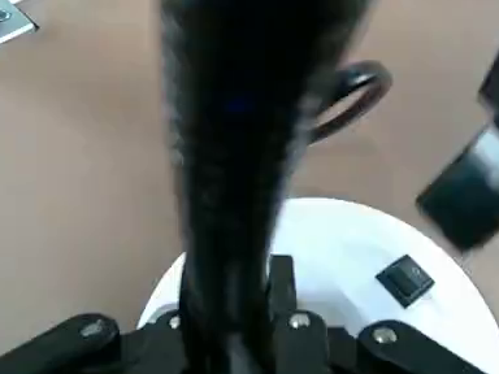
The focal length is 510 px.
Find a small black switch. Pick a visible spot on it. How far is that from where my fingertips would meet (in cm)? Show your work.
Where the fingertips would meet: pixel (261, 282), depth ≈ 15.6 cm
Small black switch: pixel (403, 277), depth ≈ 20.1 cm
Ahead = object depth - fingertip depth = 20.1 - 15.6 = 4.5 cm
Right of the fingertips ≈ 5.4 cm
Down from the fingertips ≈ 1.3 cm
Total distance = sqrt(ahead^2 + right^2 + down^2) = sqrt(4.5^2 + 5.4^2 + 1.3^2) = 7.1 cm
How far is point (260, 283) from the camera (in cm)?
8.8
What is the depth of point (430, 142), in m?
0.263
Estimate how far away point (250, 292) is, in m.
0.088
